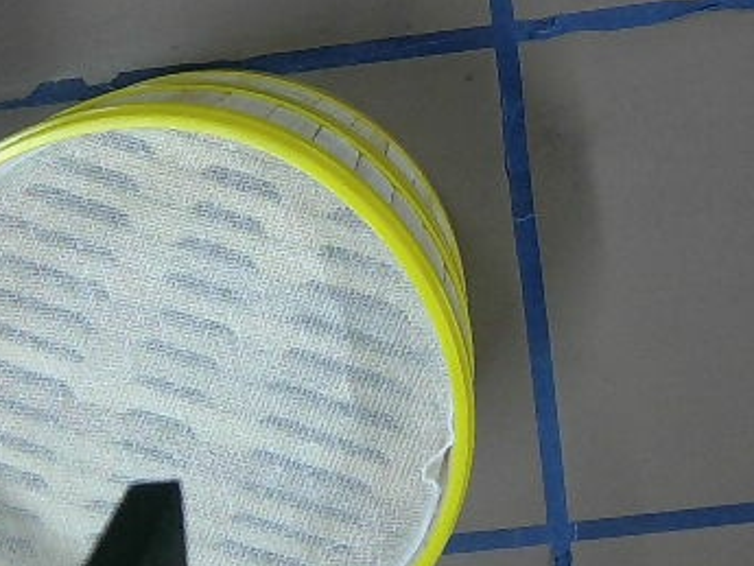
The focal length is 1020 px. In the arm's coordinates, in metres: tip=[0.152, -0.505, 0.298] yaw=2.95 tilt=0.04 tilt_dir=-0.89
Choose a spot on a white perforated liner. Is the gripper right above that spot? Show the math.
White perforated liner: at (140, 302)
Going straight down, the gripper lands at: (461, 204)
Offset right in the picture ≈ -0.122 m
Offset up in the picture ≈ -0.023 m
Picture right, in the arm's axes = (cos(yaw), sin(yaw)) = (cos(2.95), sin(2.95)) = (-0.982, 0.190)
Picture up, in the arm's axes = (-sin(yaw), cos(yaw)) = (-0.190, -0.982)
Move = offset right × picture right + offset up × picture up = -0.122 × (-0.982, 0.190) + (-0.023) × (-0.190, -0.982) = (0.124, -0.001) m
New position = tip + move = (0.152, -0.505) + (0.124, -0.001) = (0.276, -0.506) m
Length of the move = √(0.124² + (-0.001)²) = 0.124 m
Lined up (within 0.02 m)? 0.124 ≥ 0.02, so no
